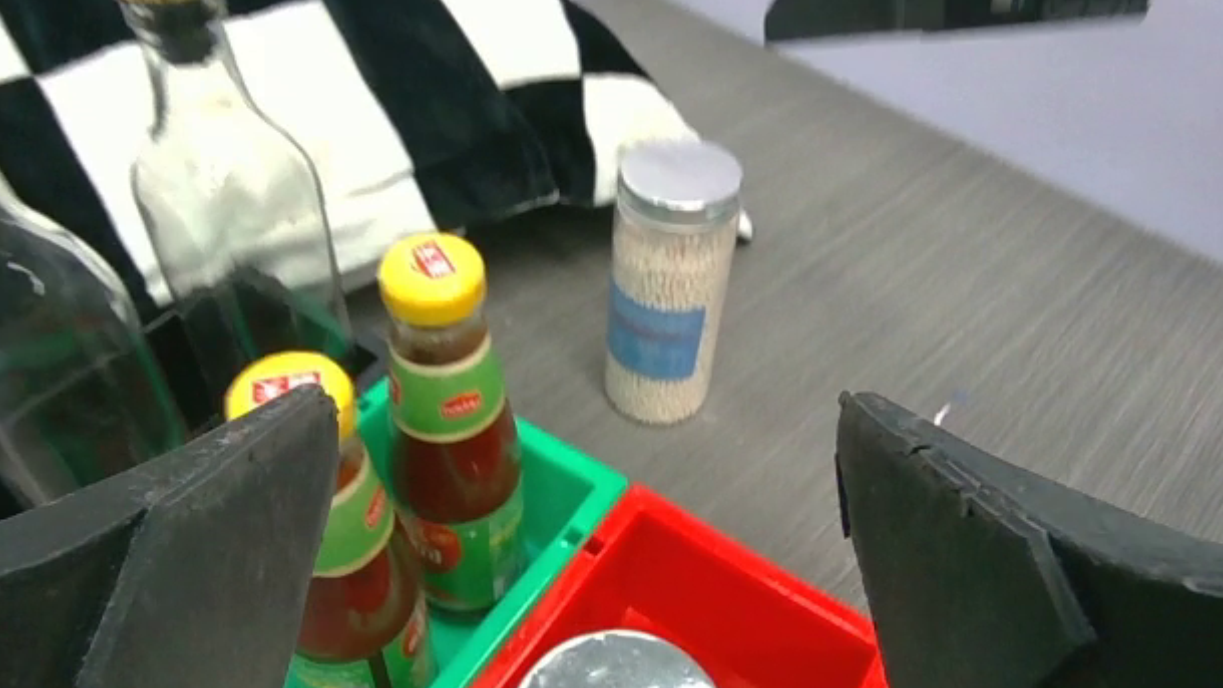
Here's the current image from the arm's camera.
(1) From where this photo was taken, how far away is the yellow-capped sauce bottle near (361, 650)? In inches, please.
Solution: 11.3 inches.
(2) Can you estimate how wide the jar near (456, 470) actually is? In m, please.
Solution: 0.043 metres.
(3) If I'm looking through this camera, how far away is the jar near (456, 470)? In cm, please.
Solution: 31.2 centimetres.
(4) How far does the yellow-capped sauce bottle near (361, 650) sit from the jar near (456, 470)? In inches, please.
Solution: 2.6 inches.
